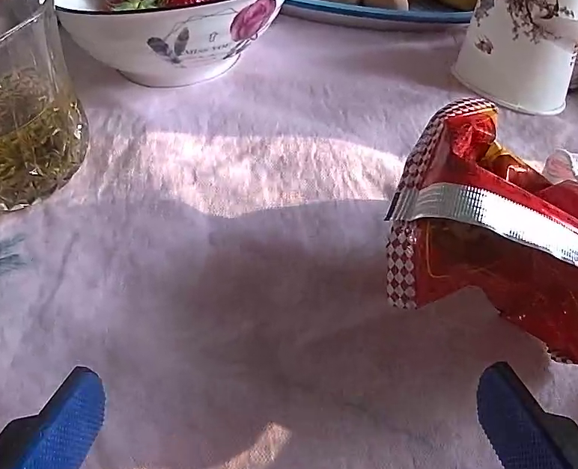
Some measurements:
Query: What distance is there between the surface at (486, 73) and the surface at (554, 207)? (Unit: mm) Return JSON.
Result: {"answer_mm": 162}
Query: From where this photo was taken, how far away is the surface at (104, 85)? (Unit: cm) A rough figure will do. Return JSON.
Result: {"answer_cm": 25}
